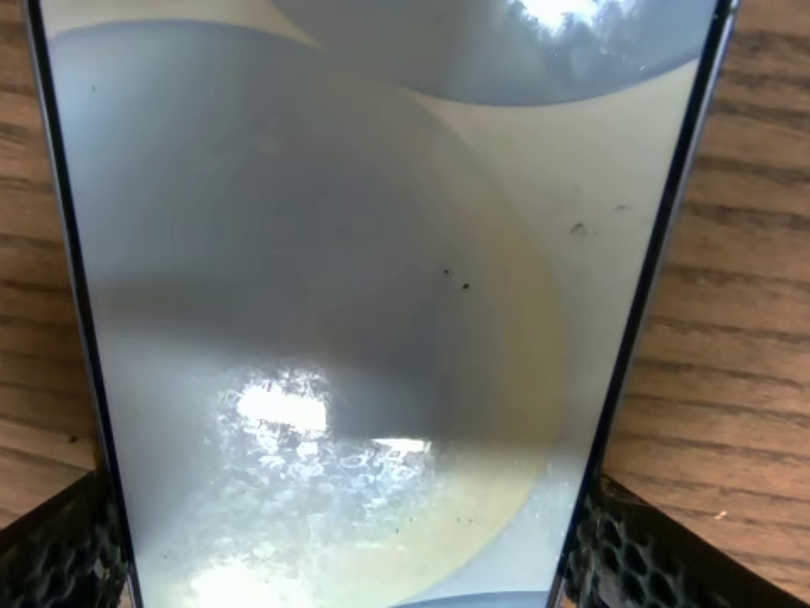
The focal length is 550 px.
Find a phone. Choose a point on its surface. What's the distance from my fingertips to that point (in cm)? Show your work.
Where the fingertips would meet: pixel (348, 499), depth ≈ 9.5 cm
Phone: pixel (370, 178), depth ≈ 6.8 cm
Forward = object depth − fingertip depth = 6.8 − 9.5 = -2.7 cm
Right of the fingertips ≈ 0.3 cm
Down from the fingertips ≈ -4.9 cm
Straight-line distance = √(forward² + right² + down²) = √((-2.7)² + 0.3² + (-4.9)²) = 5.6 cm
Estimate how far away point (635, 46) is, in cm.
6.2
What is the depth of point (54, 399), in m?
0.089
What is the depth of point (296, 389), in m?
0.079
